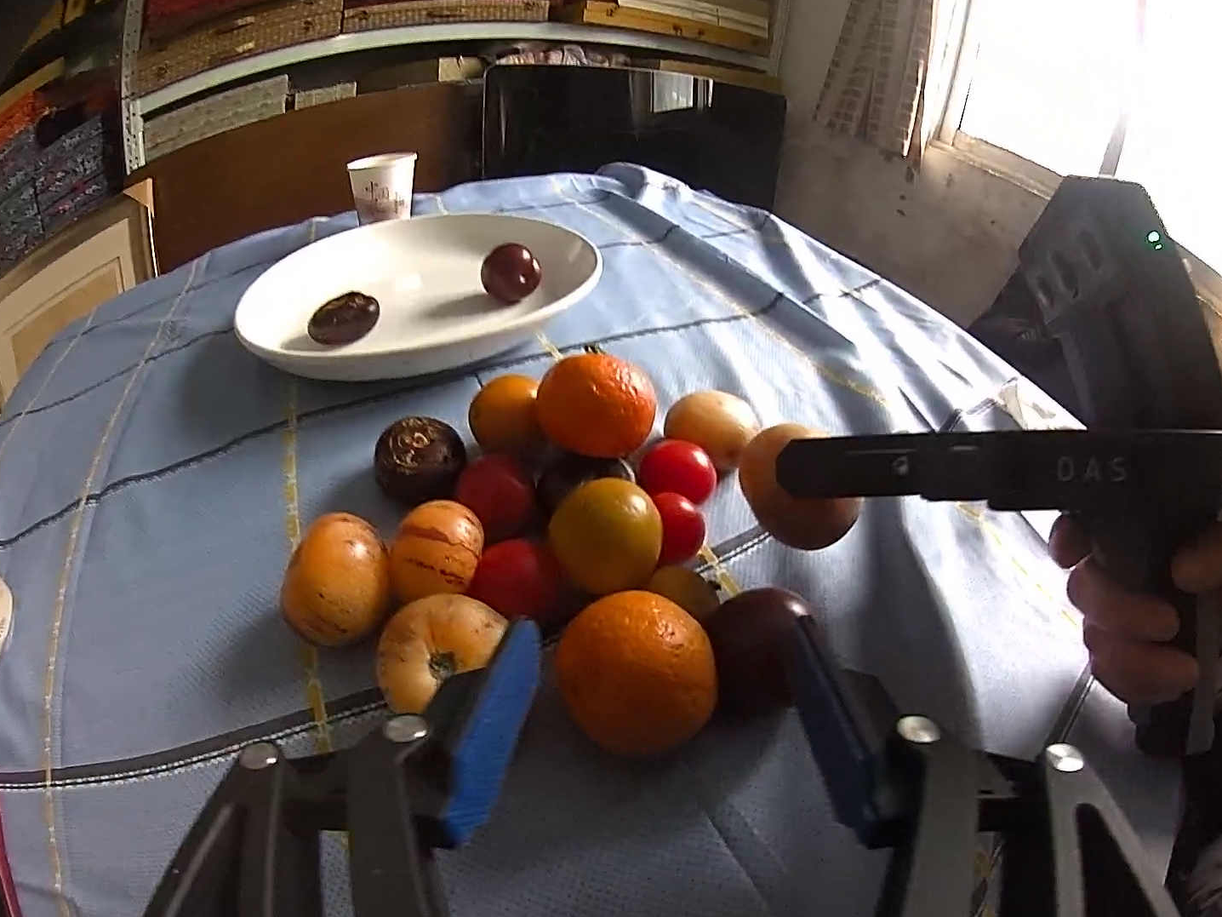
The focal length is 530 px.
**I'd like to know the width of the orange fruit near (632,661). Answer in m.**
0.042

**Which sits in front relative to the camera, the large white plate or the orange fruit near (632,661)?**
orange fruit

